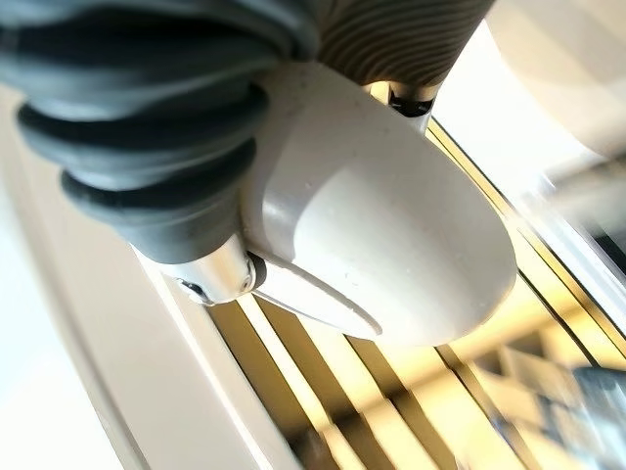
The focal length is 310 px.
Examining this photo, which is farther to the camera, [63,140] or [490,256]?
[490,256]

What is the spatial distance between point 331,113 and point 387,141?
14mm

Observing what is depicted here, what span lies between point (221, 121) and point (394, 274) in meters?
0.053

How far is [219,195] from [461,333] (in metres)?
0.082

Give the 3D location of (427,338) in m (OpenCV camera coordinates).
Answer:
(0.038, 0.026, 0.091)

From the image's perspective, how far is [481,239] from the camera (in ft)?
0.280

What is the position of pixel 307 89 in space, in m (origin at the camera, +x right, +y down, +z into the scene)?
(0.002, -0.035, 0.067)

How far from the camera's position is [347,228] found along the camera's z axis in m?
0.074

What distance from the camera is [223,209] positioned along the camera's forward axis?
6.9 cm

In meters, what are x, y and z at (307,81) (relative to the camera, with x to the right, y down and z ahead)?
(0.002, -0.036, 0.067)

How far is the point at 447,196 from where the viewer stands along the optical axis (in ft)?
0.247

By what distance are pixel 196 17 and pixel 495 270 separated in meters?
0.095

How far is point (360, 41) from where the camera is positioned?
75 mm

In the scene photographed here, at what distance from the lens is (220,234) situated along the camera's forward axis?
0.074 m

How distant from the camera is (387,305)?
8.5 cm

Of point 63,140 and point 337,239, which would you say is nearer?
point 63,140

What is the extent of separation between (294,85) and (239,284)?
56 mm

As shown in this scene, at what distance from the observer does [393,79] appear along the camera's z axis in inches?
3.66

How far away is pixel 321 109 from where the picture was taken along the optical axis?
0.225 ft

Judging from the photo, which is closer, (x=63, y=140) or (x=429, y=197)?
(x=63, y=140)
